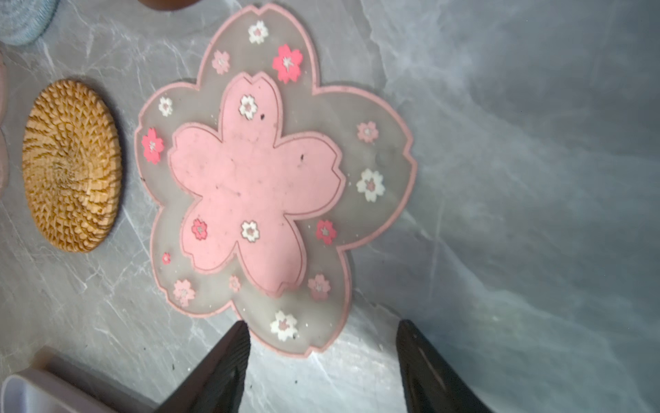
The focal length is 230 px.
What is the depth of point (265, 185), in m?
0.115
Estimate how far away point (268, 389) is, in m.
0.120
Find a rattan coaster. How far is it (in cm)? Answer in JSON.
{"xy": [72, 151], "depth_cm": 15.4}
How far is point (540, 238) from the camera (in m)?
0.082
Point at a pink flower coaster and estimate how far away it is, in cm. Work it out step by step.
Pixel: (276, 184)
Endpoints: (192, 316), (317, 69)
Span in pixels = √((317 - 192)² + (316 - 69)²) = 277 px
True span ≈ 14.1 cm
Distance = focal length · true span / span in pixels = 230 · 14.1 / 277 = 11.7 cm
